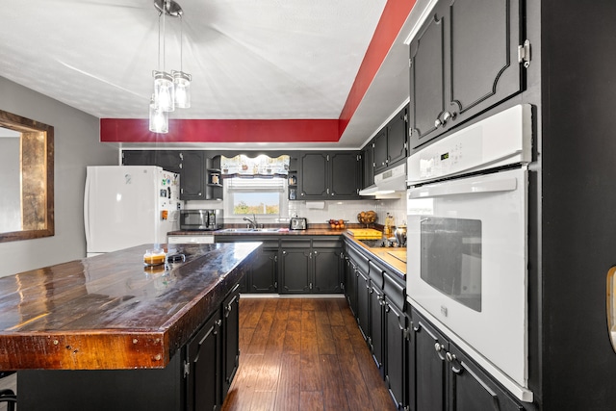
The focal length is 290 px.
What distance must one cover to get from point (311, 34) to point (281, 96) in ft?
3.86

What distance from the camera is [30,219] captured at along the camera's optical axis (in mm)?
3092

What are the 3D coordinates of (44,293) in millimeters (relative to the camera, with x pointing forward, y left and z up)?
(1142, 1042, -347)

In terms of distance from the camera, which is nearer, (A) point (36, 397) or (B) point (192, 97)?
(A) point (36, 397)

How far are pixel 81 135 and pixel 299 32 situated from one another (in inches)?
128

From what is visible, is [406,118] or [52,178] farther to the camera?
[52,178]

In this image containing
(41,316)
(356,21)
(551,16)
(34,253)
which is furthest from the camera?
(34,253)

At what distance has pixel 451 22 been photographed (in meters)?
1.14

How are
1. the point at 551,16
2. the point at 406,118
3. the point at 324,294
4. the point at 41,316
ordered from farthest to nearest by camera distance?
the point at 324,294 → the point at 406,118 → the point at 41,316 → the point at 551,16

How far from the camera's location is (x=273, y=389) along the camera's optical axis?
207cm

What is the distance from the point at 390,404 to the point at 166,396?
1480 millimetres

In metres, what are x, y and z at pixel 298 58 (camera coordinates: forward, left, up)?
(2.36, 0.07, 1.20)

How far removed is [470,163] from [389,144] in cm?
203

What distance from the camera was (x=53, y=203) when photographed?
324 centimetres

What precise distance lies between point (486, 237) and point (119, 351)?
3.63 ft

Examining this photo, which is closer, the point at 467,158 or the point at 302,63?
the point at 467,158

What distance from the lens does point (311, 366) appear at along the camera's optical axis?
7.76 ft

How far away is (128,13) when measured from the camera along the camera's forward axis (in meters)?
1.87

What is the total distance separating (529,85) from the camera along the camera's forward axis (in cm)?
77

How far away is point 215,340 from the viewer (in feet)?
4.93

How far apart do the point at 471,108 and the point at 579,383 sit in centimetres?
86

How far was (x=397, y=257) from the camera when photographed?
206cm

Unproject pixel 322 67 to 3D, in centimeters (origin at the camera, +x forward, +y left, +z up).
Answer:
(250, -13, 119)
